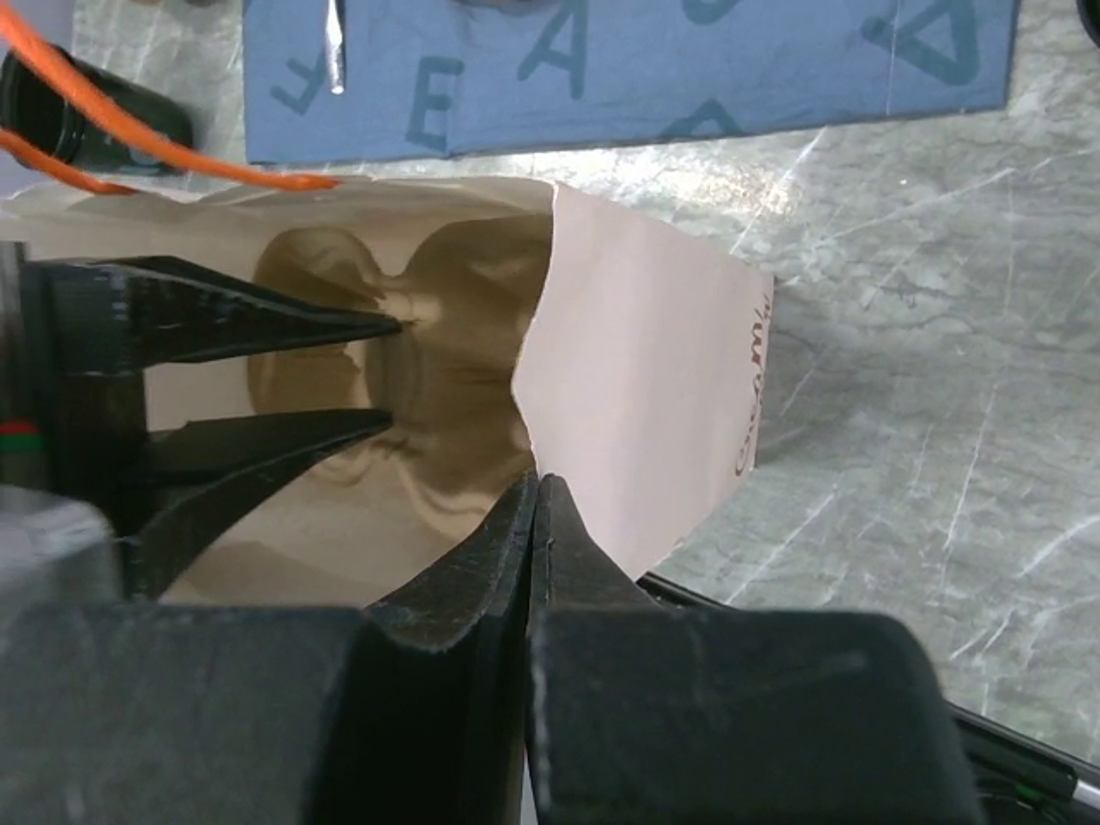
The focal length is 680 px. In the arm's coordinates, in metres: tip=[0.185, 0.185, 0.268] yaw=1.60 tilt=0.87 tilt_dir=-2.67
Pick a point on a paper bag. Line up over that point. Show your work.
Paper bag: at (581, 342)
Where the gripper would land: (771, 394)
Error right in the image ≈ 0.005 m, after correcting for the viewing angle (in raw pixels, the point is left of the landing spot)
Error up in the image ≈ 0.033 m
Image right, in the arm's axes = (cos(yaw), sin(yaw)) = (cos(1.60), sin(1.60)) = (-0.029, 1.000)
Image up, in the arm's axes = (-sin(yaw), cos(yaw)) = (-1.000, -0.029)
Move = error right × image right + error up × image up = 0.005 × (-0.029, 1.000) + 0.033 × (-1.000, -0.029) = (-0.033, 0.004) m
Target = tip + move = (0.185, 0.185) + (-0.033, 0.004) = (0.152, 0.189) m
Length of the move = √((-0.033)² + 0.004²) = 0.033 m
Lined up before moving (within 0.02 m)? 0.033 ≥ 0.02, so no
